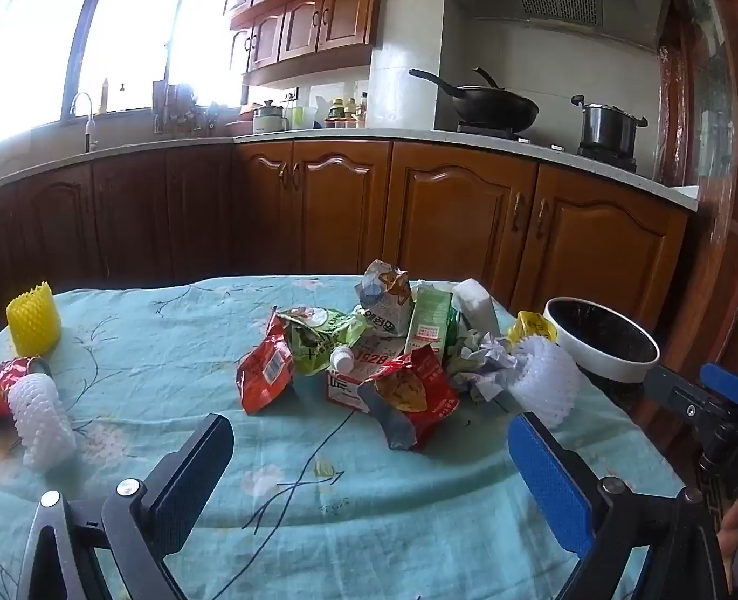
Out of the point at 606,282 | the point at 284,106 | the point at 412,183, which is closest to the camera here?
the point at 606,282

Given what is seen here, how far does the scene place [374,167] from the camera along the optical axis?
118.6 centimetres

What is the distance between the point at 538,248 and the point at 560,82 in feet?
3.138

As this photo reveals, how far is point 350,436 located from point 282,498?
9.3 cm

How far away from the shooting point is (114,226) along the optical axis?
3.698ft

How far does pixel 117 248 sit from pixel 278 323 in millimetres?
1310

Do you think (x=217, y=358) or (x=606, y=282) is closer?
(x=217, y=358)

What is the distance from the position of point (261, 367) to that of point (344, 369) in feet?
0.296

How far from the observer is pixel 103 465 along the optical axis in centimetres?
22.1

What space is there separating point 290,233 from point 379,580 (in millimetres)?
1497

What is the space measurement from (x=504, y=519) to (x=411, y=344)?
19.3 cm

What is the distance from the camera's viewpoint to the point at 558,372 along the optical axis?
0.317 m

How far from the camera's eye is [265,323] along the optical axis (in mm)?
480

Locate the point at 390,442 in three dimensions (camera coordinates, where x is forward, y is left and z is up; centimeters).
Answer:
(29.7, -2.0, -13.3)

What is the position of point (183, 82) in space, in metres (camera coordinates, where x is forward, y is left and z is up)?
(1.417, 1.055, 1.261)

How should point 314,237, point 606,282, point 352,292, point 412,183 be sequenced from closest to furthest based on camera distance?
point 352,292, point 606,282, point 412,183, point 314,237

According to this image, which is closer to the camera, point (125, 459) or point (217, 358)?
point (125, 459)

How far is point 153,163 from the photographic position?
1233mm

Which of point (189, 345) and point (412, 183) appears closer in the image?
point (189, 345)

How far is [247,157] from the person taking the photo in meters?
1.545

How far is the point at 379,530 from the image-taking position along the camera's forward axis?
0.714 feet

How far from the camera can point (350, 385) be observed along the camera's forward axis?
1.079 ft

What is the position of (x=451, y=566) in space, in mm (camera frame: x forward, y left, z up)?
(187, -61, -196)
